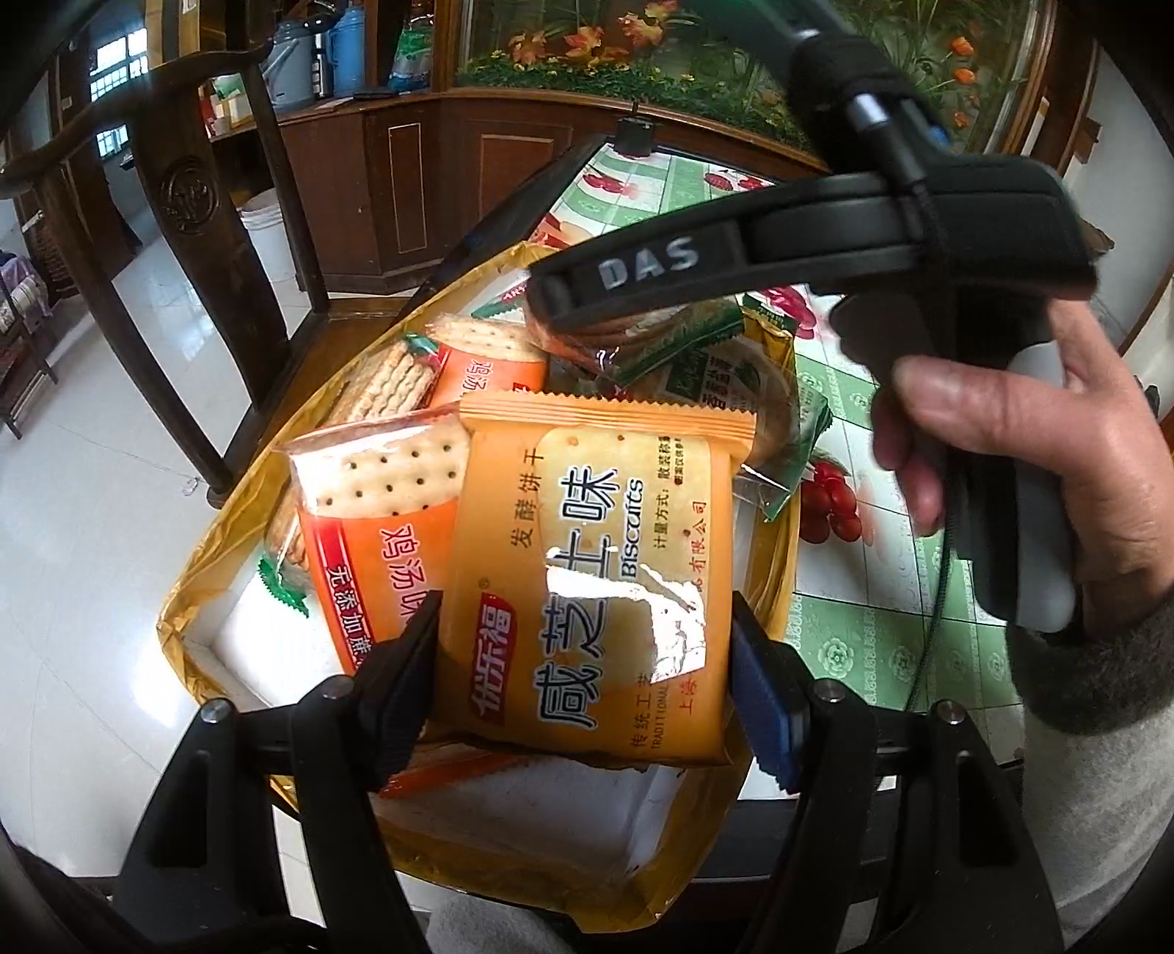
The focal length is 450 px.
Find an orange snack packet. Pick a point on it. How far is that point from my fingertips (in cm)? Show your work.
Where the fingertips would meet: pixel (580, 602), depth ≈ 13.1 cm
Orange snack packet: pixel (585, 614), depth ≈ 9.3 cm
Ahead = object depth - fingertip depth = 9.3 - 13.1 = -3.8 cm
Right of the fingertips ≈ 0.1 cm
Down from the fingertips ≈ -0.7 cm
Straight-line distance = √(ahead² + right² + down²) = √((-3.8)² + 0.1² + (-0.7)²) = 3.9 cm
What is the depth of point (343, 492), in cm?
11.2
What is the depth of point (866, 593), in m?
0.199
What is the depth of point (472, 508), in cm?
10.3
